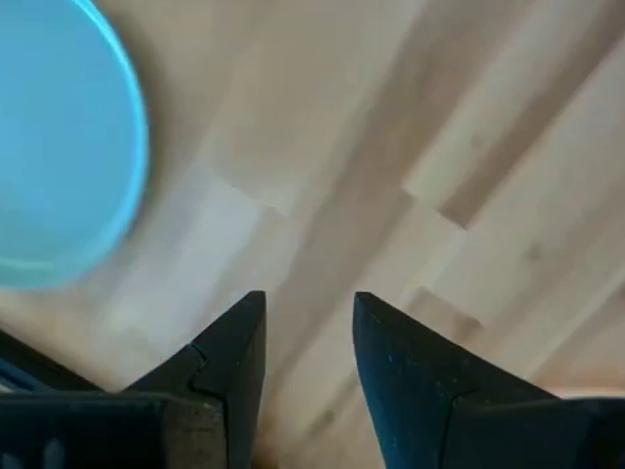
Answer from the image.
Question: how far till the fingertips are even with the pale teal plate located at 3,136
Answer in meters. Reply in plain English.
Answer: Looking down the gripper's axis, the fingertips are behind the pale teal plate located at 3,136 by 0.151 m.

Question: From the wrist camera, does the pale teal plate located at 3,136 show up left or right of the gripper? Reply in plain English.
Answer: In this image, the pale teal plate located at 3,136 sits on the gripper's left.

Question: Determine the vertical component, in the gripper camera image, of the pale teal plate located at 3,136's offset from the gripper's pointing line. Answer in meters. Reply in plain English.
Answer: The up/down move of the end effector in its own frame that lines it up with the pale teal plate located at 3,136 is 0.028 m up.

